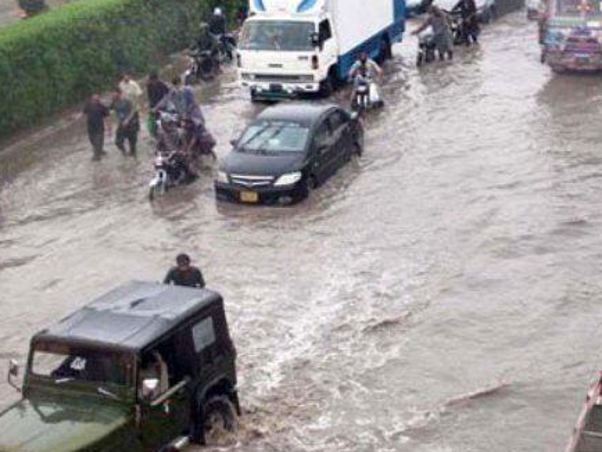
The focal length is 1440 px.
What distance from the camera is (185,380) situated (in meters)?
13.6

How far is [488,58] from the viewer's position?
106 ft

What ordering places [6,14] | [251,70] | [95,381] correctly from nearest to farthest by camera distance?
[95,381]
[251,70]
[6,14]

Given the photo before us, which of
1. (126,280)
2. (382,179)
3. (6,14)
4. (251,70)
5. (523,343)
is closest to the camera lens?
(523,343)

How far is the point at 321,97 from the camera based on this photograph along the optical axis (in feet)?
94.2

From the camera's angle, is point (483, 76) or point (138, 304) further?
point (483, 76)

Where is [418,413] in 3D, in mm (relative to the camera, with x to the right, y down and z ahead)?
(1210, 1939, 14901)

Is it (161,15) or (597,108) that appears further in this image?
(161,15)

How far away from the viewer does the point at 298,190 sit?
22.4 metres

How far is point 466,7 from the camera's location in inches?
1318

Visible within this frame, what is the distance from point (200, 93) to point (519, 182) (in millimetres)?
9905

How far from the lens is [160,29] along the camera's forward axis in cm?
3337

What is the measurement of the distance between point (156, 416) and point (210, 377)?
1.09 m

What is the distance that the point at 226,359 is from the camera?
14252 mm

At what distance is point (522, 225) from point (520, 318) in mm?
3743

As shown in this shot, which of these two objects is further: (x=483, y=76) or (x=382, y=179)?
(x=483, y=76)

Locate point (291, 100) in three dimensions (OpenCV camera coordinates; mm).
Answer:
(-179, -2493, 28627)

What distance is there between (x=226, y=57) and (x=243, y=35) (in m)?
5.16

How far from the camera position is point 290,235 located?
835 inches

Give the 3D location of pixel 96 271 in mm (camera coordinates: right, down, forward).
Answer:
(-2823, 620, 20129)

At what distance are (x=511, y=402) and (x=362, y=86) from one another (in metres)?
13.4

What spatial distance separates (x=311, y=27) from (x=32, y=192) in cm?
681

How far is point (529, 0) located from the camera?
38307 millimetres
